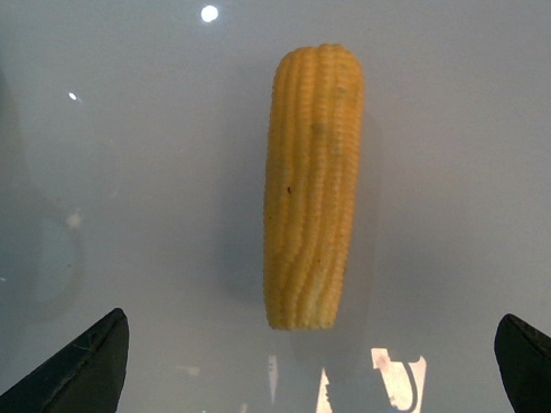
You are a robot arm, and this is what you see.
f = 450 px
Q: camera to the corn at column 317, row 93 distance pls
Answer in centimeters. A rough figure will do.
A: About 21 centimetres
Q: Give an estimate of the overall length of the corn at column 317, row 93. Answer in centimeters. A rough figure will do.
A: About 14 centimetres
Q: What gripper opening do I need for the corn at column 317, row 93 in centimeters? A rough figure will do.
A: About 4 centimetres
